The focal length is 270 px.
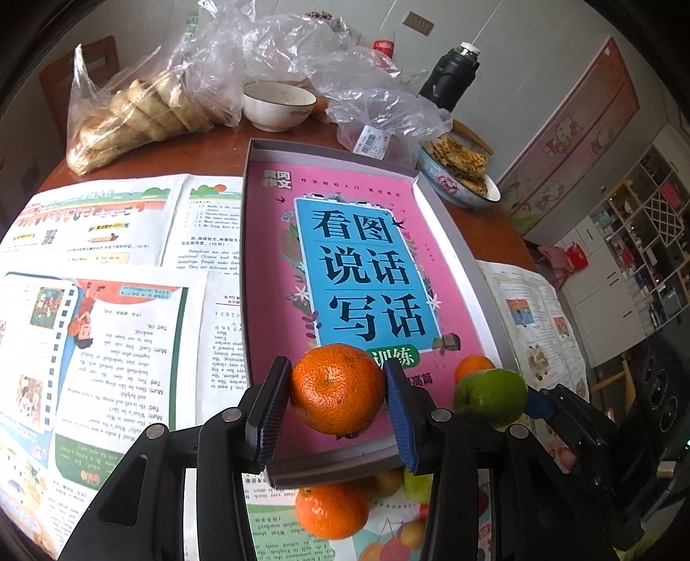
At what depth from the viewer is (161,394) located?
5.29 inches

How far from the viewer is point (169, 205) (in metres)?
0.207

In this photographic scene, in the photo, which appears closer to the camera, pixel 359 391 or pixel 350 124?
pixel 359 391

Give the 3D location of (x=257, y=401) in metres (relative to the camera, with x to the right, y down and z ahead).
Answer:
(-0.029, 0.037, 0.085)

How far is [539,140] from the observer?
107.8 cm

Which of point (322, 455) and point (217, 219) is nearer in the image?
point (322, 455)

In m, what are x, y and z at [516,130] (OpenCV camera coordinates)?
(1.016, -0.945, 1.058)

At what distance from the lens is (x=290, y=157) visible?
10.58 inches

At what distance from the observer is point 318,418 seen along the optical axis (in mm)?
99

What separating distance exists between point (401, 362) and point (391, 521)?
4.96 inches

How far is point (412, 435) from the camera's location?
72mm

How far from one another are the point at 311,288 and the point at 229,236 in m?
0.088

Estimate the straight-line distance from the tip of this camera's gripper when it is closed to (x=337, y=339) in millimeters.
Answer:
59

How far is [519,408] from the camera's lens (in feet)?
0.384

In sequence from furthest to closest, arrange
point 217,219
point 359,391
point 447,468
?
point 217,219, point 359,391, point 447,468

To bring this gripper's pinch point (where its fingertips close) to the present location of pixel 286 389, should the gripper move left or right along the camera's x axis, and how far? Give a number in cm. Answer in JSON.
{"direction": "left", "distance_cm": 2.2}

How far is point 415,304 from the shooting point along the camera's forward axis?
0.233 metres

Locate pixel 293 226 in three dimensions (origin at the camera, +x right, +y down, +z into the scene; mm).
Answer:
(-41, -62, 231)

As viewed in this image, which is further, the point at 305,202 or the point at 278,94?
the point at 278,94

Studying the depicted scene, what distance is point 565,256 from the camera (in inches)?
78.77

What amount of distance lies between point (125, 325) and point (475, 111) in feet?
4.952

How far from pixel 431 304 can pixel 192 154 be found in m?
0.319

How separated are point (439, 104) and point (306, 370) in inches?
27.67

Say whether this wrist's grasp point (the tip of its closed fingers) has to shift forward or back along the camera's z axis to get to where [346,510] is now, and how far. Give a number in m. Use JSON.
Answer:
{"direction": "back", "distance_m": 0.025}

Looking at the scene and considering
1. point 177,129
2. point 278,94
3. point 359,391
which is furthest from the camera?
point 278,94

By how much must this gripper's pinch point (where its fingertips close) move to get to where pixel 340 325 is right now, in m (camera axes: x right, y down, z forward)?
(0.001, -0.013, 0.065)

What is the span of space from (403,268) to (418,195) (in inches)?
5.50
